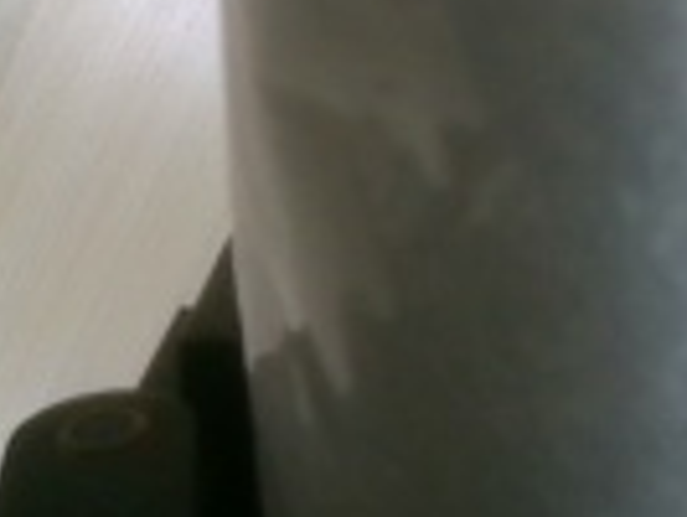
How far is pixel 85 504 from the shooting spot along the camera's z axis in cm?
7.0

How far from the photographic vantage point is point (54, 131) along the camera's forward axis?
1.081 ft

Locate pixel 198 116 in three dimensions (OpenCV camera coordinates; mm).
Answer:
(-53, -54, 427)

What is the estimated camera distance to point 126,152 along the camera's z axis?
1.263 ft

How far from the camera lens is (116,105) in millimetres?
358

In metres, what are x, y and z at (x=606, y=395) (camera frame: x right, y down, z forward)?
(0.015, 0.008, 0.064)

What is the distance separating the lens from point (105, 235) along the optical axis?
1.321 feet

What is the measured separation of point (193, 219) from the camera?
485 mm

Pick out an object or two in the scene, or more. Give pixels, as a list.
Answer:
- bag (668, 188)

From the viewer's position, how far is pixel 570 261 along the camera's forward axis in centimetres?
6.3

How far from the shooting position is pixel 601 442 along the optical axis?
0.065m
